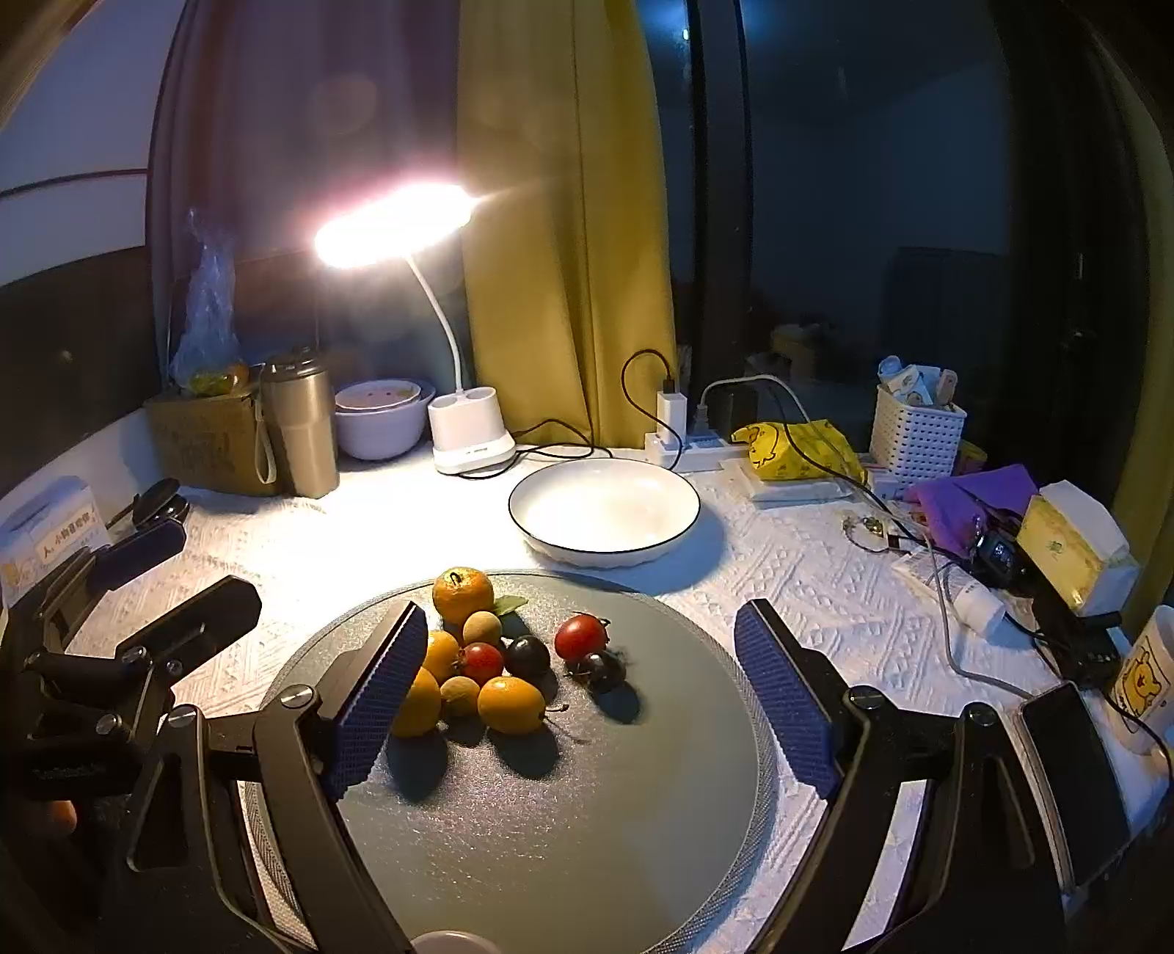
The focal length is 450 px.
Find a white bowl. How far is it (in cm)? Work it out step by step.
Location: (601, 511)
Endpoints: (510, 513), (699, 513)
Span in the image = 699 - 510 = 189 px
Physical span: about 17.3 cm
Distance = focal length * physical span / span in the image = 450 * 17.3 / 189 = 41.2 cm
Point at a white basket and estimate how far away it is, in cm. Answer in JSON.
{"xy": [915, 442], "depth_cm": 41.1}
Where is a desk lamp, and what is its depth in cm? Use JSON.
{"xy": [409, 220], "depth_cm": 35.4}
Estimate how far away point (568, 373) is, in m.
0.554
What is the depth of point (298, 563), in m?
0.357
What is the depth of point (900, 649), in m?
0.253
